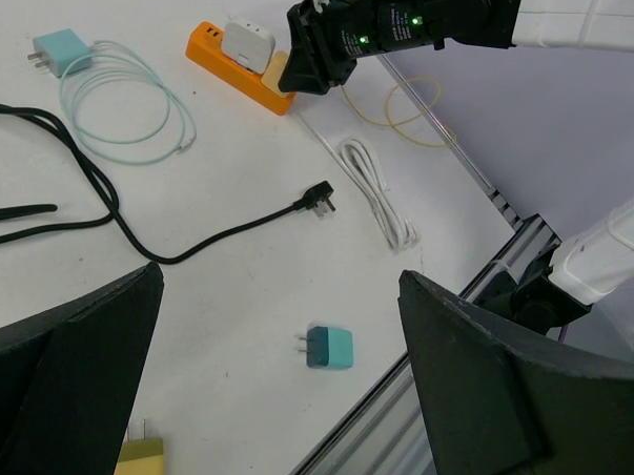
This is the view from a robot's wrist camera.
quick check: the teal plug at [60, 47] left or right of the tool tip left
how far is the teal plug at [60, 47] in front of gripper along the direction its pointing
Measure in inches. roughly 14.0 inches
